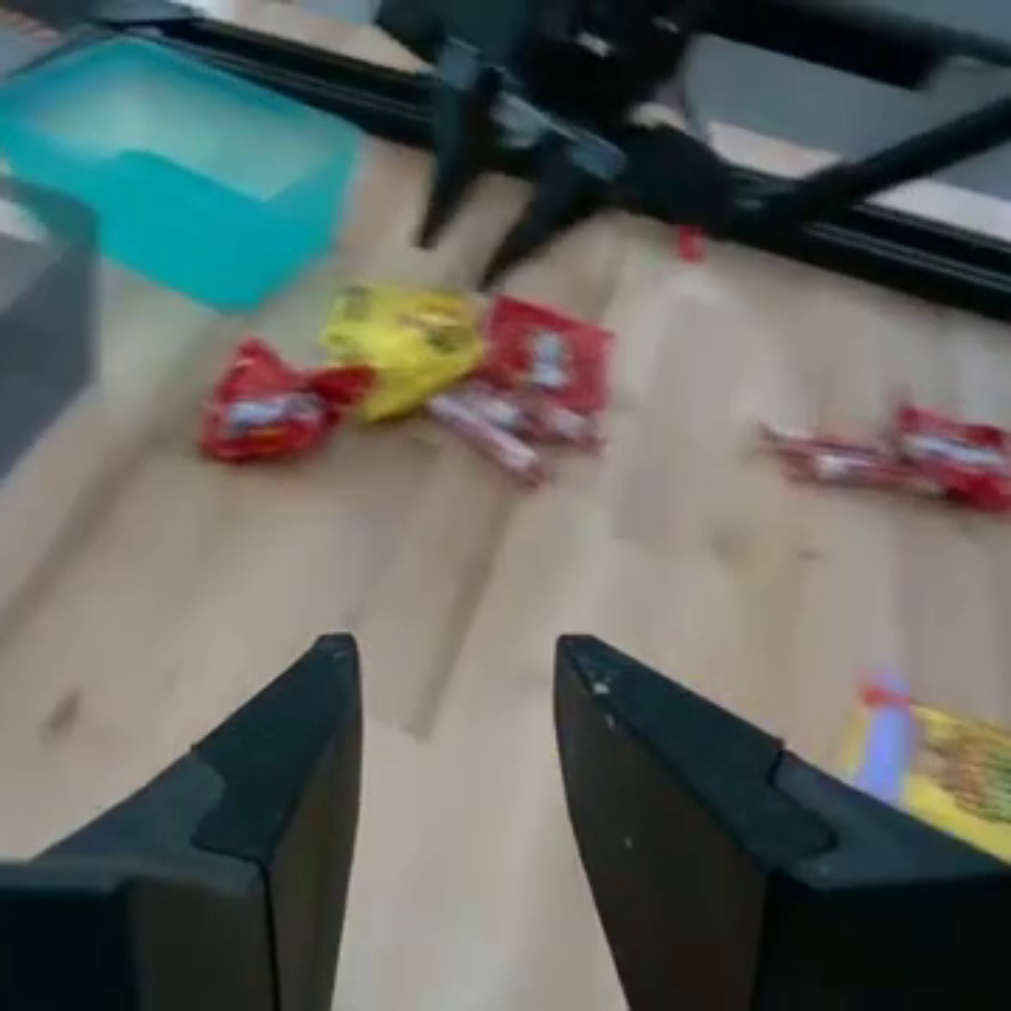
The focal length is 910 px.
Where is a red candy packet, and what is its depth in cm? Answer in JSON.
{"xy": [273, 411], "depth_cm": 42.2}
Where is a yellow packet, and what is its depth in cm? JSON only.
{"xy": [973, 768], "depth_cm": 33.7}
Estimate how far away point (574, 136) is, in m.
0.388
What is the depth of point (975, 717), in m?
0.377
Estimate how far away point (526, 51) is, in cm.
38.3
